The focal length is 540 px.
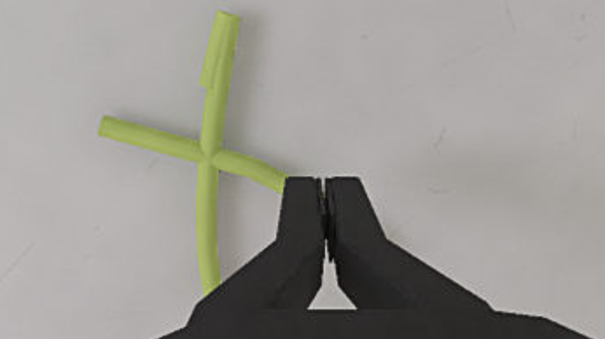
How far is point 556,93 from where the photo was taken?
16.7cm

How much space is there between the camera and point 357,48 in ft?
0.515

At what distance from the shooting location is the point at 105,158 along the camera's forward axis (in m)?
0.164

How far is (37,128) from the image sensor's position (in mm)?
159

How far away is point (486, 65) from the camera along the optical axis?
0.162 metres

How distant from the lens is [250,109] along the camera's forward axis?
0.161 meters

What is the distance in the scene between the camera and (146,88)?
0.514 feet

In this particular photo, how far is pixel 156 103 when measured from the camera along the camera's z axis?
0.159m

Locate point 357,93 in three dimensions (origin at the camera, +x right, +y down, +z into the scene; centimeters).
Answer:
(1.6, -2.3, 16.2)

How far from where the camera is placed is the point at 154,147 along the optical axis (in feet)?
0.516
